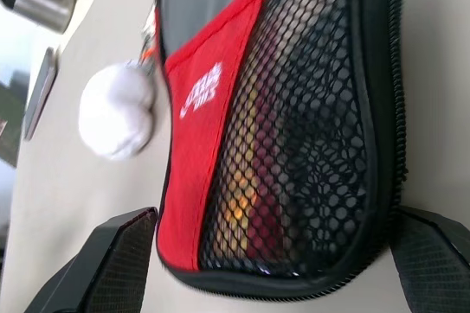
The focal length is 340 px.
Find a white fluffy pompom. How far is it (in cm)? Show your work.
Pixel: (118, 95)
Edge pixels: (113, 159), (118, 64)
Size in pixels = sqrt((118 - 113)^2 + (159 - 64)^2) = 95 px
Real size ≈ 7.1 cm
Depth = focal length * real size / size in pixels = 340 * 7.1 / 95 = 25.4 cm
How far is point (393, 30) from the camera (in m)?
0.091
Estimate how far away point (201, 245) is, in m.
0.126
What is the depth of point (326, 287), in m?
0.091
